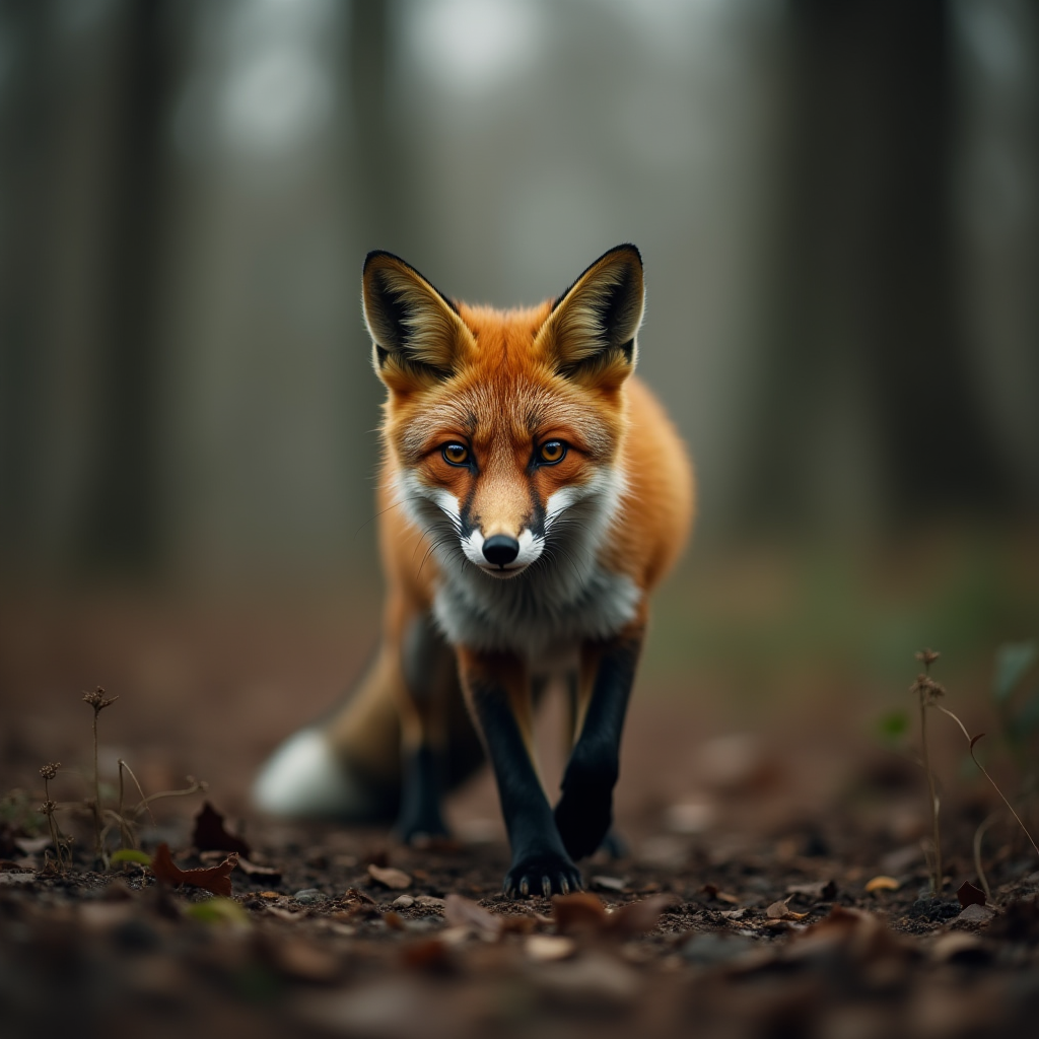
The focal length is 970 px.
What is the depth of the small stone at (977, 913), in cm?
243.6
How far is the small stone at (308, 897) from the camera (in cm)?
267.8
